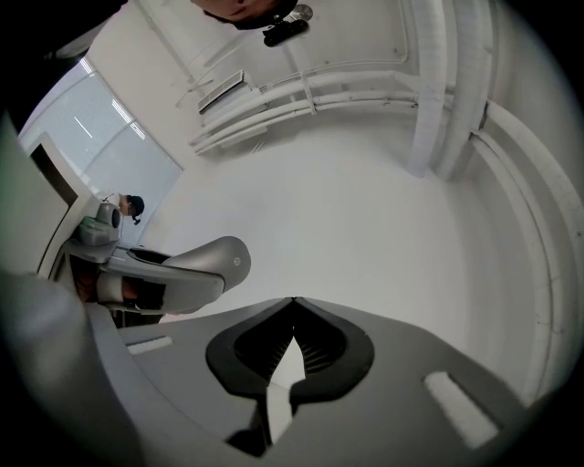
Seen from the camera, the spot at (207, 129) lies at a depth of 145 cm.
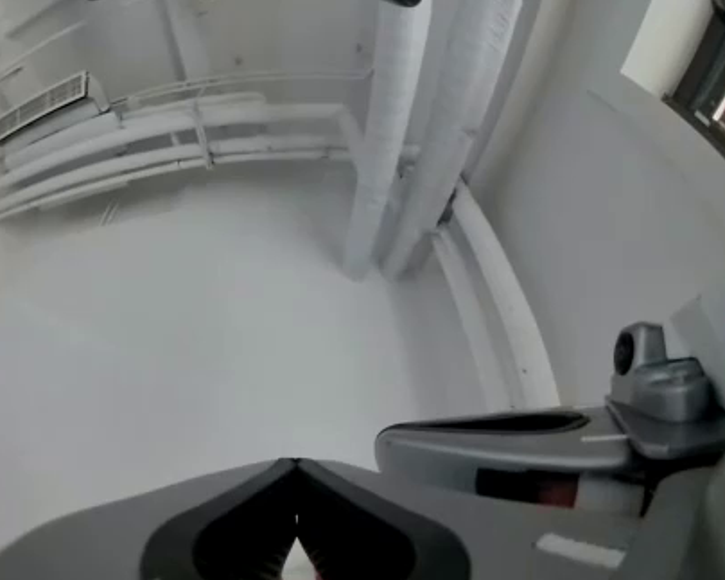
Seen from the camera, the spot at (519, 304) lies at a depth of 79 cm.
